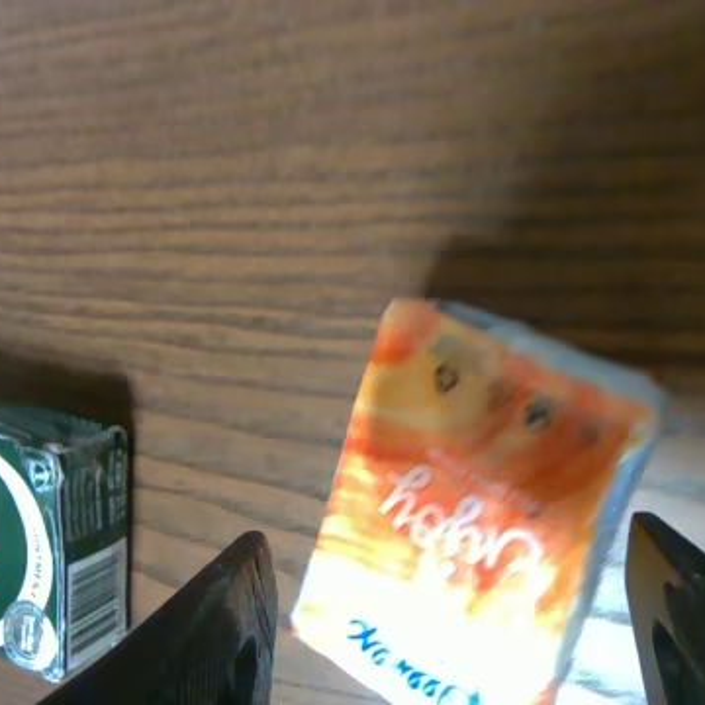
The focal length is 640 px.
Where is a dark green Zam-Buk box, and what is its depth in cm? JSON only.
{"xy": [12, 492], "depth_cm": 16.0}
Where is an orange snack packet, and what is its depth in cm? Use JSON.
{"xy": [504, 427], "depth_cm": 10.5}
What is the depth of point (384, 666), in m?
0.113
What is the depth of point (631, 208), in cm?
12.3
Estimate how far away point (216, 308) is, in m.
0.160
